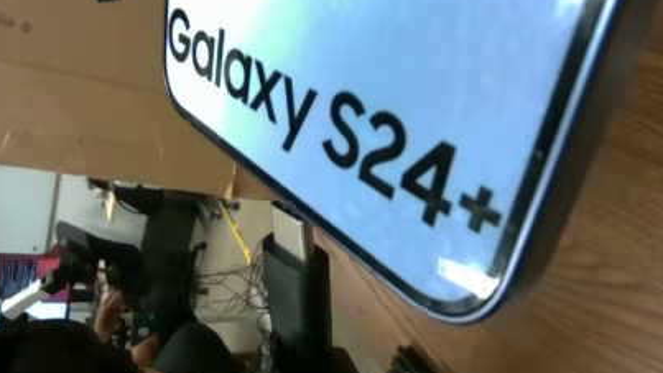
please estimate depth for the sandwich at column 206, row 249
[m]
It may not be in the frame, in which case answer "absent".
absent
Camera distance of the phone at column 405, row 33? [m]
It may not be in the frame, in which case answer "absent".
0.053
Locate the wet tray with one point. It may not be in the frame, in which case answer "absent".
absent
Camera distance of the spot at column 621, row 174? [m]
0.421
